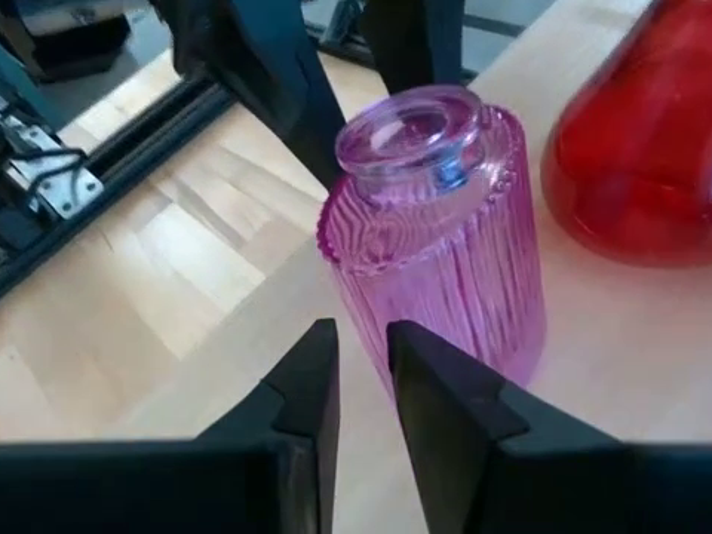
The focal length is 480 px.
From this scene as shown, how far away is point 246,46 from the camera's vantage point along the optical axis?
0.397 ft

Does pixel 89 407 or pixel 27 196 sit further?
pixel 27 196

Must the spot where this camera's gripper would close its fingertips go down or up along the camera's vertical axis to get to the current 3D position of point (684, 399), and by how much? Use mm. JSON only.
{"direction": "down", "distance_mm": 21}

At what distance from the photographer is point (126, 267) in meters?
0.43

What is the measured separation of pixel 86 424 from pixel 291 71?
0.33 m

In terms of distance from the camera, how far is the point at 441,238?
105 mm

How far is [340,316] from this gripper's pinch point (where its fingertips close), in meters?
0.08

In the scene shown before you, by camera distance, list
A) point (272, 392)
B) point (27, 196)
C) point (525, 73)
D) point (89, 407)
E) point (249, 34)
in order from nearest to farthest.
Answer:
point (272, 392) < point (249, 34) < point (525, 73) < point (89, 407) < point (27, 196)

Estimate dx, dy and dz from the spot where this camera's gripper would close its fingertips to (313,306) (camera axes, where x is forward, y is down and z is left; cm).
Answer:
(8.1, -0.2, 1.8)

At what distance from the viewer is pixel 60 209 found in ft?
1.45

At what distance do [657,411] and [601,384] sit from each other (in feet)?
0.05

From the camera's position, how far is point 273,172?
0.46m

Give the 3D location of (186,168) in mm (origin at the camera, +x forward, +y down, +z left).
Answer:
(491, -104, 179)

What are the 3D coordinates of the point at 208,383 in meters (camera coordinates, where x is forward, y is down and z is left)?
(0.179, 0.044, 0.056)

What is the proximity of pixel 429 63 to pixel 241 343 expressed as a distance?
0.12m

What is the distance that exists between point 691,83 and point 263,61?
101mm

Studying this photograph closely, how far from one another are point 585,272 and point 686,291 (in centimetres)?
3.0

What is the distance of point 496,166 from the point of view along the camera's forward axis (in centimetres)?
10.5

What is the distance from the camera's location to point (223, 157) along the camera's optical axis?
0.49 meters

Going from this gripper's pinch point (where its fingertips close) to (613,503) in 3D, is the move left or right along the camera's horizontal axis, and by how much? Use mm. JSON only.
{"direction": "right", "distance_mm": 20}

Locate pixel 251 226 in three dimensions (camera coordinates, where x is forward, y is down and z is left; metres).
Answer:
(0.425, -0.037, 0.094)

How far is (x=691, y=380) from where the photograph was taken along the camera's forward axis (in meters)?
0.15

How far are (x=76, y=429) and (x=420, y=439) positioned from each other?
1.140 ft

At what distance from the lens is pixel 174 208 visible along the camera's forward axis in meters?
0.46

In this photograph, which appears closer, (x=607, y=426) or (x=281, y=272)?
(x=607, y=426)

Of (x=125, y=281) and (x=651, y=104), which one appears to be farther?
(x=125, y=281)

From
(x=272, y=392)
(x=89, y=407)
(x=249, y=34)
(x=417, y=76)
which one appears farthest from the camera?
(x=89, y=407)
